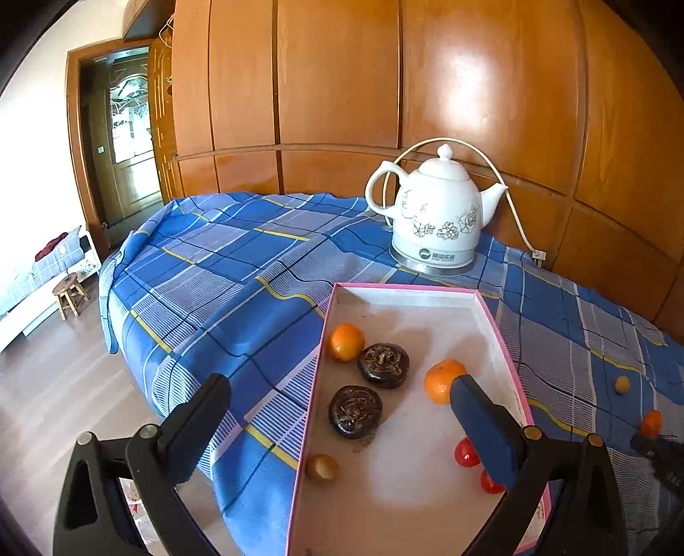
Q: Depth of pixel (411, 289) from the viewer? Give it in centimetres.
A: 31.5cm
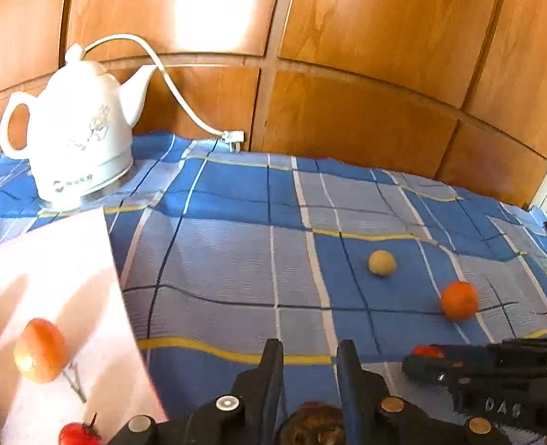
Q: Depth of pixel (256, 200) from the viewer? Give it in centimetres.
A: 34.4cm
